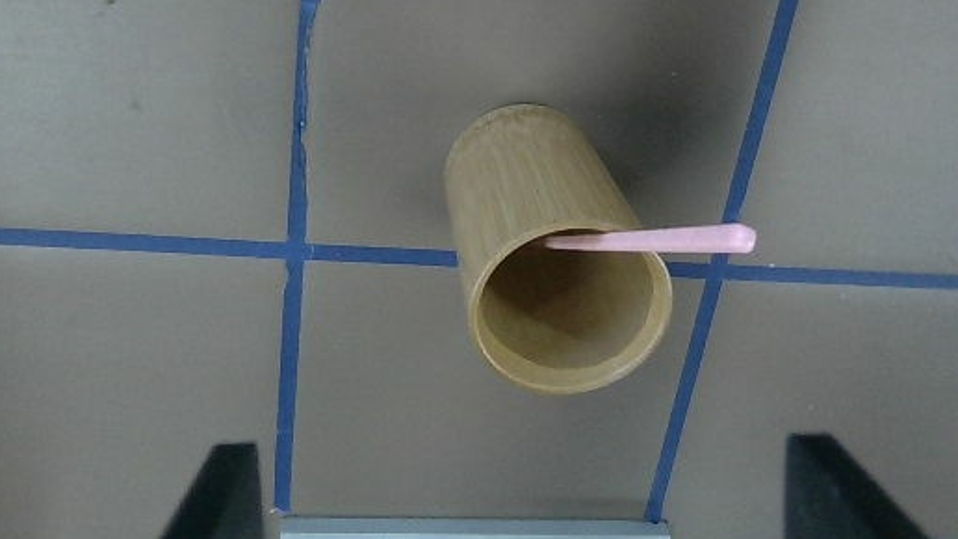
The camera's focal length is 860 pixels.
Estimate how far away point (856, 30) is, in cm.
42.7
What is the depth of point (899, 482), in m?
0.559
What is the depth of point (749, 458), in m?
0.540
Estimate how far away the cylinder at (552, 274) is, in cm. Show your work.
Real span ≈ 12.9 cm
Edges: (467, 129), (614, 379)
Span in pixels = √((614 - 467)² + (379 - 129)²) = 290 px
Distance = focal length · real span / span in pixels = 860 · 12.9 / 290 = 38.3 cm
